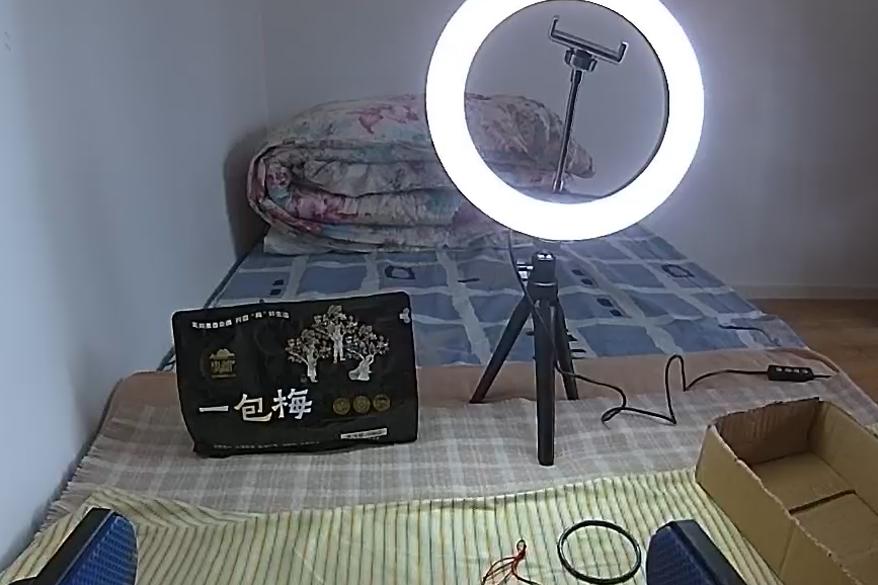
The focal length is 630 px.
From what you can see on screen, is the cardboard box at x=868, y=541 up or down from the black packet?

down

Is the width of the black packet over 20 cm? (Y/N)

N.

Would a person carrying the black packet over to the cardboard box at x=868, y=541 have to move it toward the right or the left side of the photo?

right

